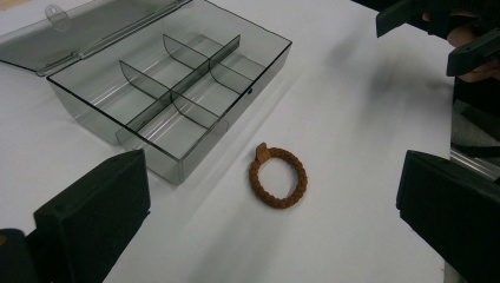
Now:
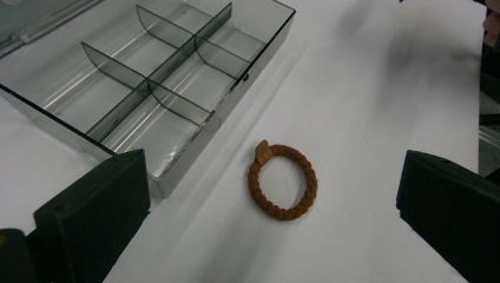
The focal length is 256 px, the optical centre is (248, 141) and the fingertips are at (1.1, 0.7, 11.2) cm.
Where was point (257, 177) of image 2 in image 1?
[257, 172]
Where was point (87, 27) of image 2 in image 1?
[124, 50]
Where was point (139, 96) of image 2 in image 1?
[162, 104]
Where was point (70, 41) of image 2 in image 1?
[111, 59]
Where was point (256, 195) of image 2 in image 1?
[255, 186]
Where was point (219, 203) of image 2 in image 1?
[224, 191]
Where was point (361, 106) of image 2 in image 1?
[347, 121]
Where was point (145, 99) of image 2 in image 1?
[167, 107]
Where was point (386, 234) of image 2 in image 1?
[367, 225]
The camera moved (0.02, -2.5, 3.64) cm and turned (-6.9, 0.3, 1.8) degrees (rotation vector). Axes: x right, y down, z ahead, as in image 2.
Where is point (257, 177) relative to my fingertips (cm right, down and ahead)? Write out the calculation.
In image 1: (257, 172)
Lens distortion: small
With the camera's turn undone = (257, 172) rotated by (6.9, -0.3, -1.8) degrees = (256, 141)
Disparity in y = 141 − 177 = -36 px
Pixels from centre = 141 − 141 = 0 px
Depth = (focal length × move down − pixels from centre × move ahead) / disparity = (256 × (-2.5) − 0 × 3.64) / (-36) = (-640 − 0) / (-36) = -640 / (-36) = 17.8 cm
Right of the camera = (x − centre x) × depth / focal length = (257 − 248) × 17.8 / 256 = 0.6 cm
Down from the camera = (y − centre y) × depth / focal length = (177 − 141) × 17.8 / 256 = 2.5 cm
From the fingertips = (right, down, depth) − fingertips = (0.6, 2.5, 17.8) − (1.1, 0.7, 11.2) = (-0.5, 1.8, 6.6) cm
Between the fingers? no
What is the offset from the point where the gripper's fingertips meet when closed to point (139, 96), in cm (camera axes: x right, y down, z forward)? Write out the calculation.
In image 1: (162, 104)
Lens distortion: small
With the camera's turn undone = (162, 104) rotated by (6.9, -0.3, -1.8) degrees = (157, 75)
Disparity in y = 75 − 96 = -21 px
Pixels from centre = 75 − 141 = -66 px
Depth = (focal length × move down − pixels from centre × move ahead) / disparity = (256 × (-2.5) − (-66) × 3.64) / (-21) = (-640 − (-240.24)) / (-21) = -399.76 / (-21) = 19.0 cm
Right of the camera = (x − centre x) × depth / focal length = (139 − 248) × 19.0 / 256 = -8.1 cm
Down from the camera = (y − centre y) × depth / focal length = (96 − 141) × 19.0 / 256 = -3.3 cm
From the fingertips = (right, down, depth) − fingertips = (-8.1, -3.3, 19.0) − (1.1, 0.7, 11.2) = (-9.2, -4.0, 7.8) cm
Between the fingers? no
